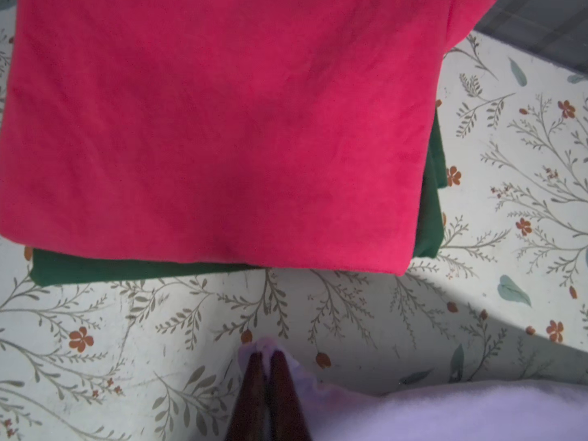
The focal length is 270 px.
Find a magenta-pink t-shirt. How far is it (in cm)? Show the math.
Position in the image: (220, 108)
Endpoints: (7, 98), (431, 121)
Apparent size = sqrt((431 - 7)^2 + (121 - 98)^2) = 425 px
Real size ≈ 21.5 cm
Distance from the camera = focal length * real size / apparent size = 270 * 21.5 / 425 = 13.7 cm
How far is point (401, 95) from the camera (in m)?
0.15
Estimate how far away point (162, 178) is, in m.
0.13
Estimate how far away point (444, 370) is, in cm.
20.5
